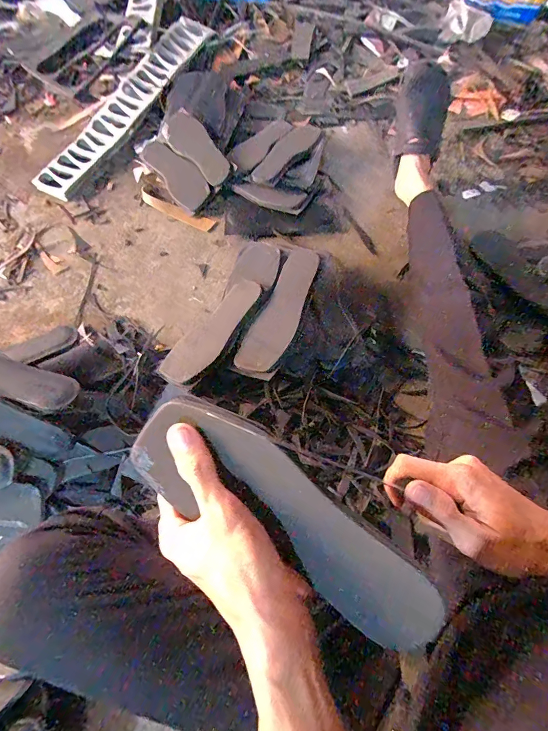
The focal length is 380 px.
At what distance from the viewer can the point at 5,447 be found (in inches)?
22.30

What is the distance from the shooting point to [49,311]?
777 millimetres

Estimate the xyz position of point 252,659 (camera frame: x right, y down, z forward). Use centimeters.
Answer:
(-1.3, 18.1, 23.4)

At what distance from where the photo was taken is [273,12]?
3.626 ft

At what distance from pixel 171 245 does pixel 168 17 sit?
0.721 metres

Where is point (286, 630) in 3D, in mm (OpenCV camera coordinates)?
(8, 165, 237)

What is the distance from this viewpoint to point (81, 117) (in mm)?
991

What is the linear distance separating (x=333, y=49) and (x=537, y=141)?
0.628 meters

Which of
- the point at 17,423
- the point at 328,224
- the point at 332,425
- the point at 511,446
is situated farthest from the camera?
the point at 328,224

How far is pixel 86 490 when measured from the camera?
0.595 meters

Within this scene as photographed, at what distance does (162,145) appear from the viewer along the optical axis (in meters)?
0.917

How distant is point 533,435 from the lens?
749 millimetres

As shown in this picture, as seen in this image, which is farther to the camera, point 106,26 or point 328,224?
point 106,26

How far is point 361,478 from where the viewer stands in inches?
25.84

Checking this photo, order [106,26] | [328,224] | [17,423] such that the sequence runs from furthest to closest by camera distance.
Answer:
[106,26]
[328,224]
[17,423]

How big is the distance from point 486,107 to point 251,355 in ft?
3.269

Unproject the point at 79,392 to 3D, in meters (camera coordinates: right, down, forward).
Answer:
(-0.325, 0.046, 0.635)

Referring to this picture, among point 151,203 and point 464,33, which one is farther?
point 464,33

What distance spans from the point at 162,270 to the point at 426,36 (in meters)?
1.125

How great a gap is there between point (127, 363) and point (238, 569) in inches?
21.35

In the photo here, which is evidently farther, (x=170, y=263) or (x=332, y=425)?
(x=170, y=263)

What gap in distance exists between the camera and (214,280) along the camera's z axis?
81.9cm

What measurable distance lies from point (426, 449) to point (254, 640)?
531mm
